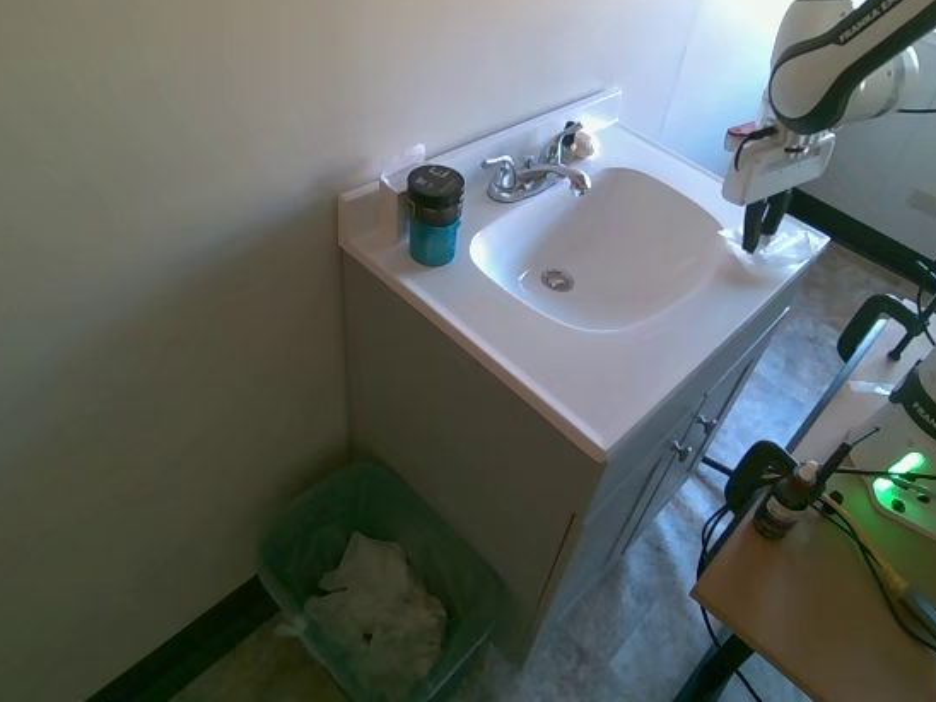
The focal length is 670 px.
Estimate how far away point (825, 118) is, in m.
0.72
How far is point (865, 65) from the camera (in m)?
0.67
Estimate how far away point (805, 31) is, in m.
0.79
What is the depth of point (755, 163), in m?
0.85
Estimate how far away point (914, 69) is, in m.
0.74
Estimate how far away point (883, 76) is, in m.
0.72
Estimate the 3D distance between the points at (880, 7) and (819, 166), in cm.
33.1
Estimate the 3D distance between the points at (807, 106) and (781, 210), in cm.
26.6
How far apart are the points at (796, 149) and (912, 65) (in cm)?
16.7
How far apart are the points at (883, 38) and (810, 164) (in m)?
0.30
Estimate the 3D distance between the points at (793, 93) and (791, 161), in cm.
20.1
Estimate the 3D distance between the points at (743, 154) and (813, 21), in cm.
16.8
